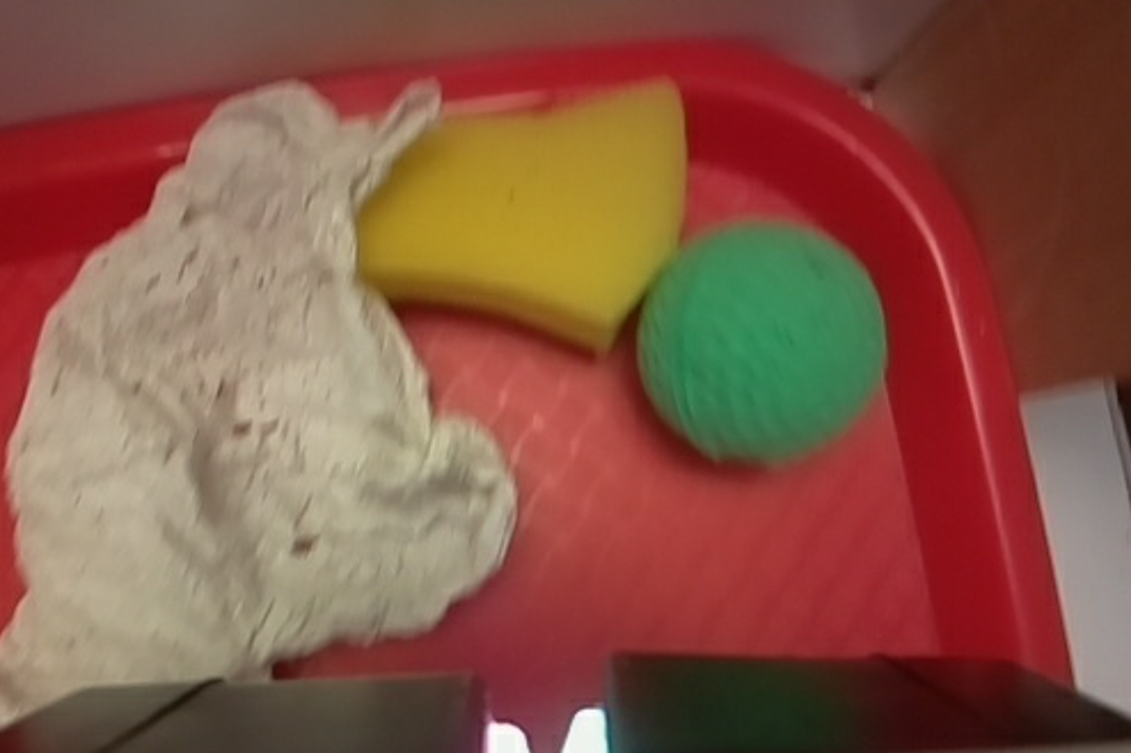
Suppose the image is mirrored top-to-bottom; is the yellow sponge then positioned higher in it than the green ball? no
To drag a cursor across this photo from the yellow sponge to the green ball, which way would you move the mouse, right or left? right
Nudging the green ball so it sits further from the image's vertical centre line means moving it which way, left or right? right
Rotate this image 180 degrees: would the yellow sponge then appear lower than the green ball? yes
